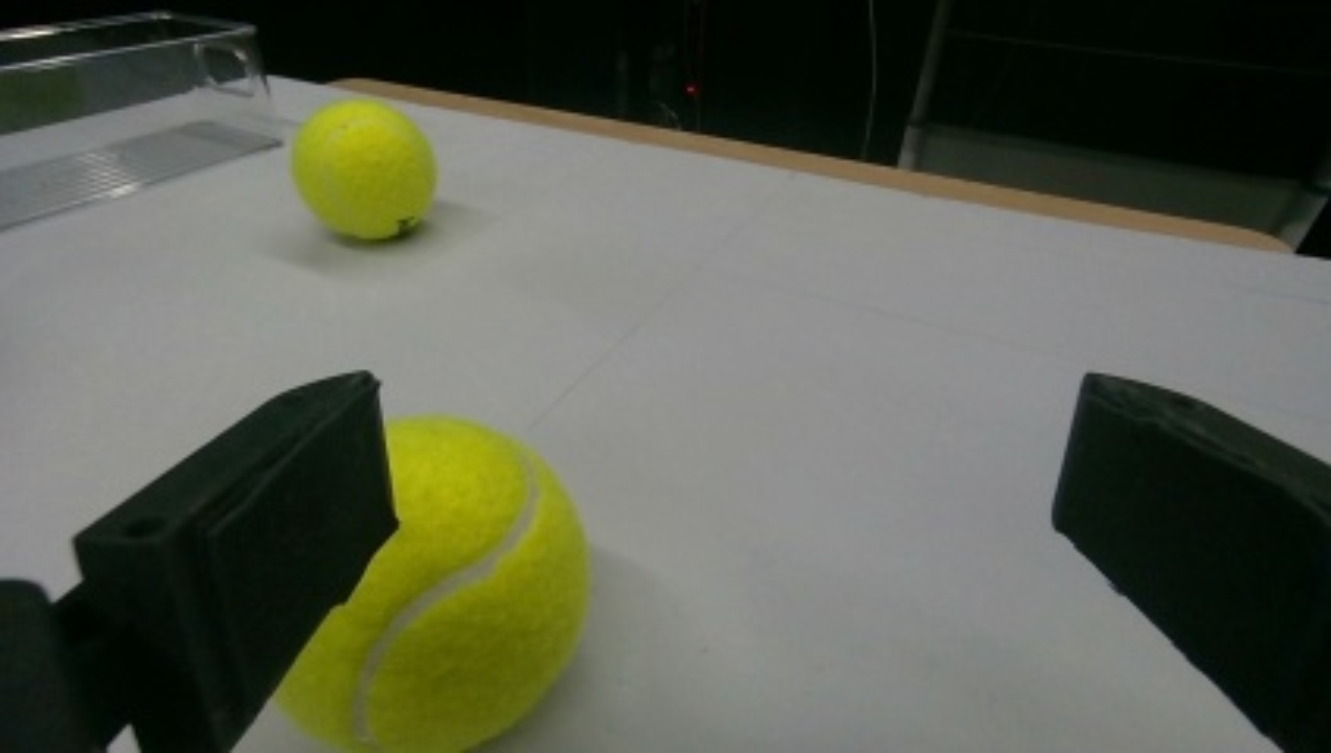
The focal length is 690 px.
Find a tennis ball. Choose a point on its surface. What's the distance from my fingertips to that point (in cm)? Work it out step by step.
Where the fingertips would meet: at (718, 415), depth: about 11.2 cm
Tennis ball: at (362, 155), depth: about 30.5 cm
Ahead = object depth - fingertip depth = 30.5 - 11.2 = 19.3 cm
Right of the fingertips: about -14.4 cm
Down from the fingertips: about -10.5 cm
Straight-line distance = sqrt(ahead^2 + right^2 + down^2) = sqrt(19.3^2 + (-14.4)^2 + (-10.5)^2) = 26.3 cm
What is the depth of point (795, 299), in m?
0.299
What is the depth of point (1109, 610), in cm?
17.4
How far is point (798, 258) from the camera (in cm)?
33.0
